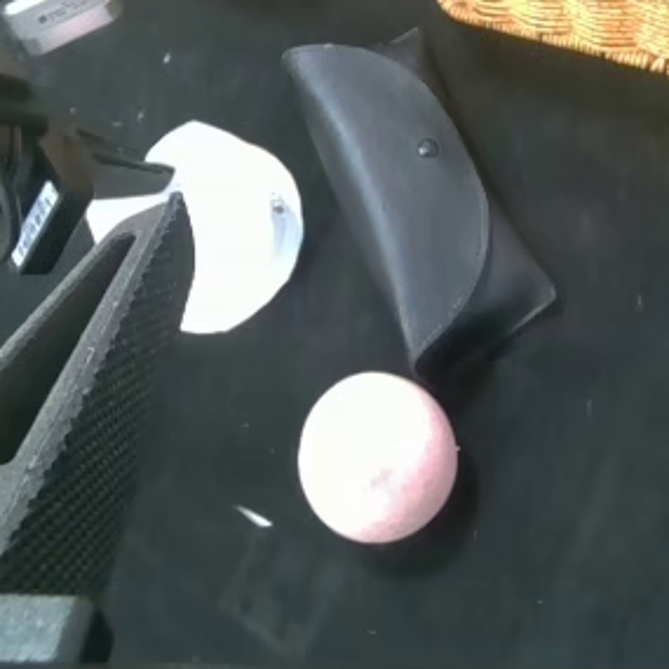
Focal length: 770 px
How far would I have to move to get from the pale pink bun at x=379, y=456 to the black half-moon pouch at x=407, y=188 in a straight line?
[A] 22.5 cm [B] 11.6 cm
B
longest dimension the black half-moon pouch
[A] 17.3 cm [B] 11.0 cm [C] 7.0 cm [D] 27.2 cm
A
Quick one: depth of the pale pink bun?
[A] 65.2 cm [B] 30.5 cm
B
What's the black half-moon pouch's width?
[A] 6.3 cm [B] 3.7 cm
A
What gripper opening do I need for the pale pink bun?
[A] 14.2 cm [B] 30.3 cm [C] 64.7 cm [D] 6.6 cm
D
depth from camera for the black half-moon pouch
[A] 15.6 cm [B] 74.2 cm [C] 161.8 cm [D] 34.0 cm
D
